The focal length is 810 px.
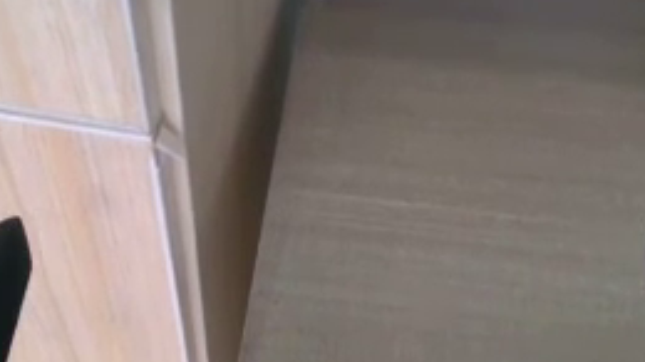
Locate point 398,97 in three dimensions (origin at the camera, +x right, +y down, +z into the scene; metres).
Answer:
(0.048, -0.053, 0.557)

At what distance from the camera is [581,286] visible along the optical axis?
1.538 feet

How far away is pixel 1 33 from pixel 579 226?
33.3cm

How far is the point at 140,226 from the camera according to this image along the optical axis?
0.435 m

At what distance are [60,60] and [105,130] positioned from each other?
4.2 centimetres

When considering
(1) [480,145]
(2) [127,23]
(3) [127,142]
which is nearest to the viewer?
(2) [127,23]

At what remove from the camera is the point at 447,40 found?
0.599m

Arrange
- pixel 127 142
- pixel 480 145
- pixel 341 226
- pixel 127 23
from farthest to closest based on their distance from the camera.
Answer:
pixel 480 145
pixel 341 226
pixel 127 142
pixel 127 23

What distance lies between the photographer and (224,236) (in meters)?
0.527

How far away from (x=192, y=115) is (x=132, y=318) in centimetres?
16.9

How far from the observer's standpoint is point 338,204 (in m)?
0.495

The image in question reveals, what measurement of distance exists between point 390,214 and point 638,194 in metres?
0.152

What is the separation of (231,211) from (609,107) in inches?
10.06

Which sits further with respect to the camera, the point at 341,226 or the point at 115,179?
the point at 341,226

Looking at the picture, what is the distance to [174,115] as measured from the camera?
0.390 m

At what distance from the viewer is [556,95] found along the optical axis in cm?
57.0

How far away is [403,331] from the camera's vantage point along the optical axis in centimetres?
44.1

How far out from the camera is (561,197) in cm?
51.1

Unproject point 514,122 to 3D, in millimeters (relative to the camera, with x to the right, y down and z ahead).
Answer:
(121, -36, 551)

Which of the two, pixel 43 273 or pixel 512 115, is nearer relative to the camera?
pixel 43 273

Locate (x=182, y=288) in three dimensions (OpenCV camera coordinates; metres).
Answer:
(-0.084, 0.064, 0.482)

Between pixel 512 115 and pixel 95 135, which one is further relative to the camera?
pixel 512 115

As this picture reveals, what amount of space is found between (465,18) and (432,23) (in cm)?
2.4
